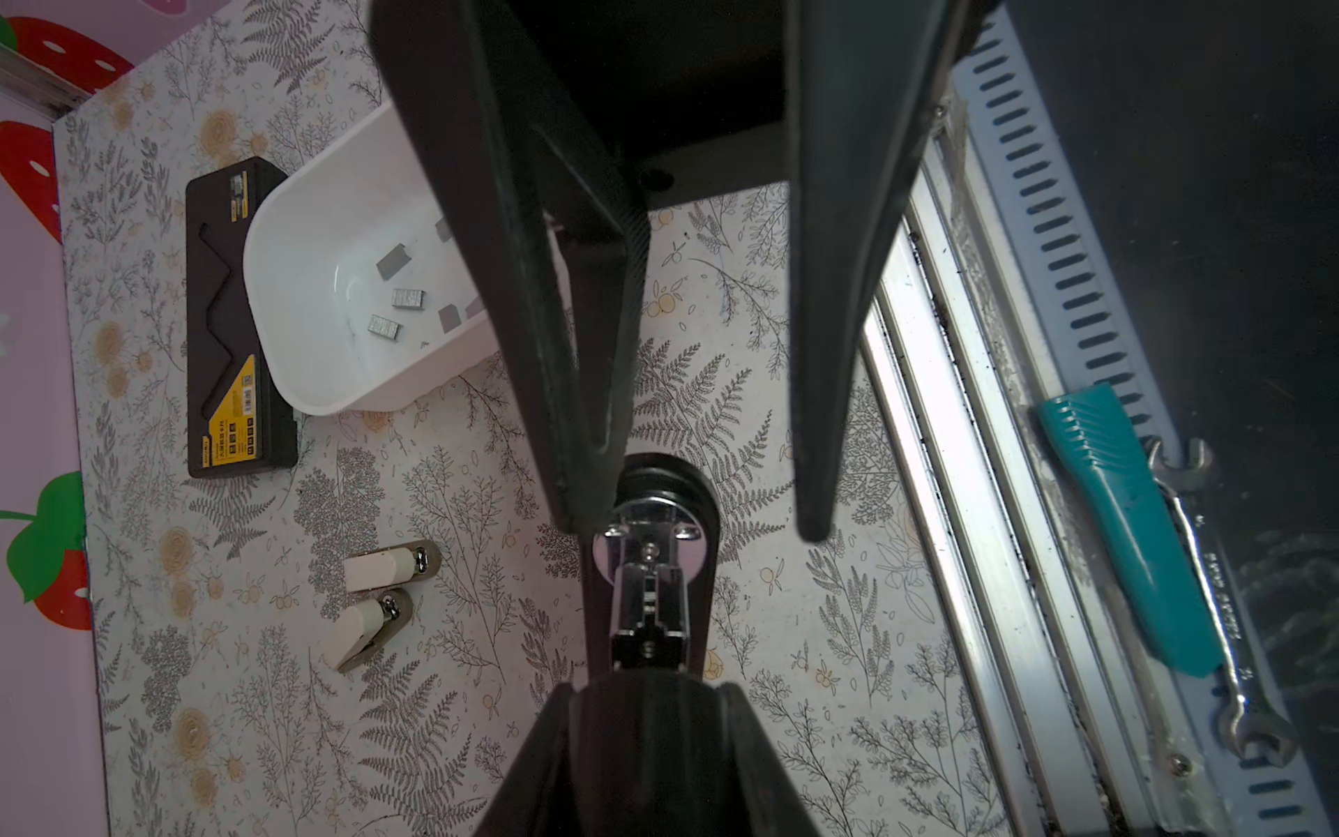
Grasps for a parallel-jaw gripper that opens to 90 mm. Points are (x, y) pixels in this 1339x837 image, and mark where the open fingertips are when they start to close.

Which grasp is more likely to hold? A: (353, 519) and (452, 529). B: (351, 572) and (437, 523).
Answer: B

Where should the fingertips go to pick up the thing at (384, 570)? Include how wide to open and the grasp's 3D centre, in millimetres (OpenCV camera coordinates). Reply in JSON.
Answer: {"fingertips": [[357, 542], [442, 584]], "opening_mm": 81, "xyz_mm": [-188, 86, 350]}

